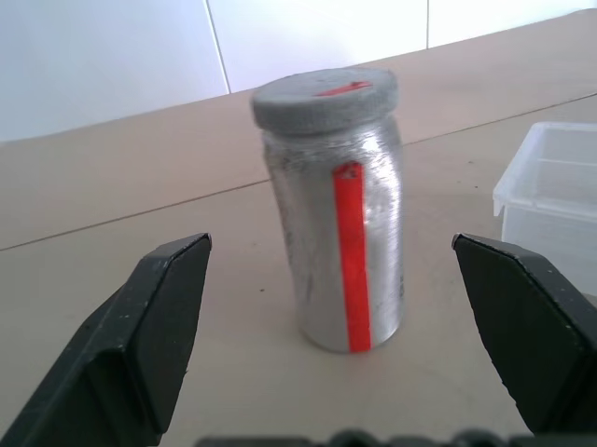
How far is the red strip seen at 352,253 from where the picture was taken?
14.3 centimetres.
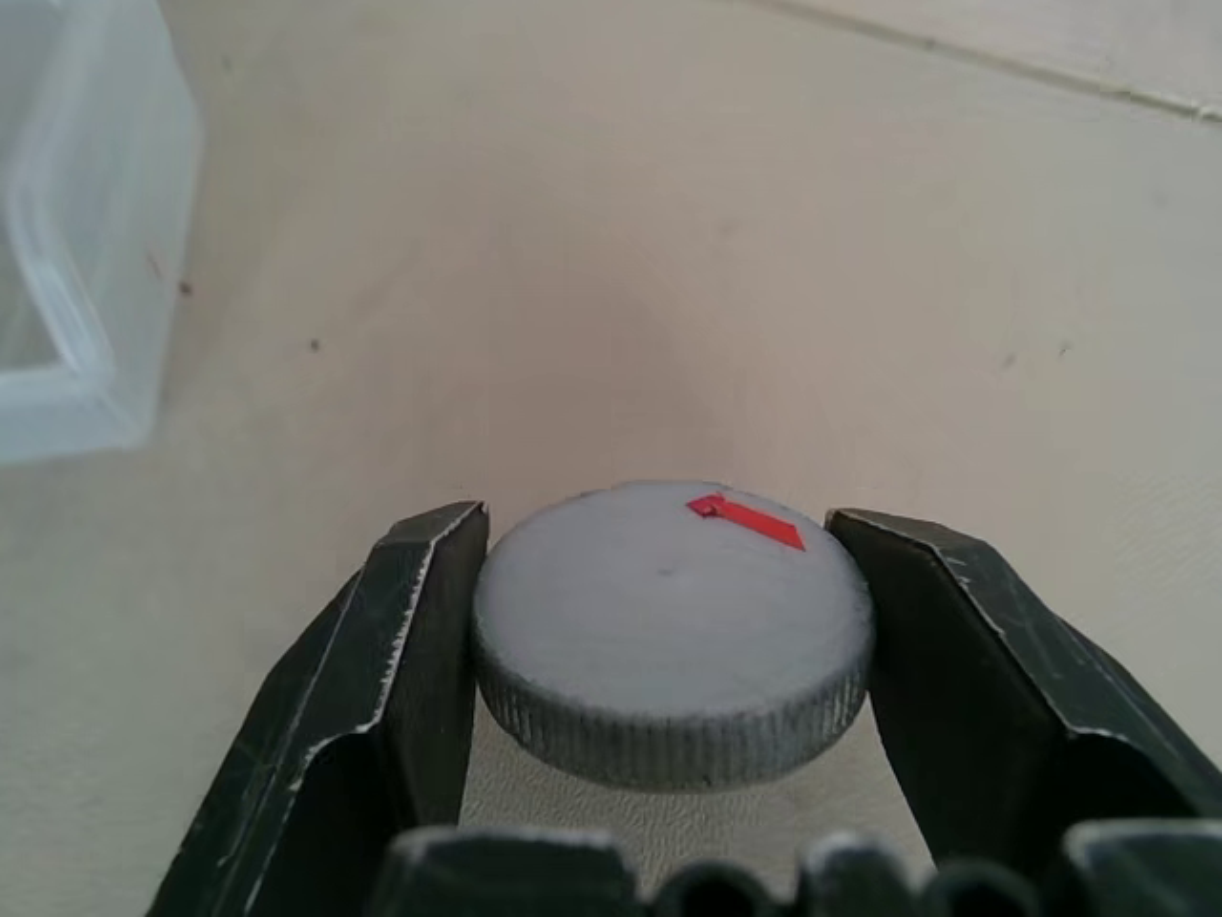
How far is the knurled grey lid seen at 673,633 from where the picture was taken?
7.7 centimetres.
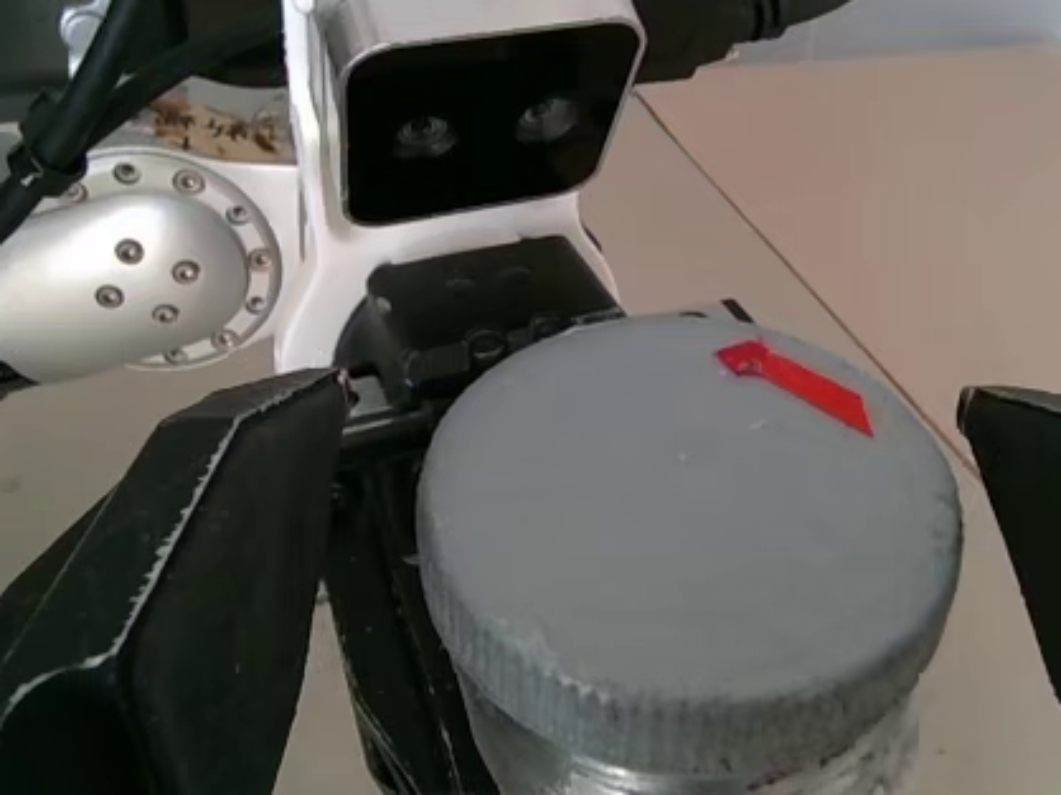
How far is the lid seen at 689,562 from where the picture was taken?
8.4 centimetres.
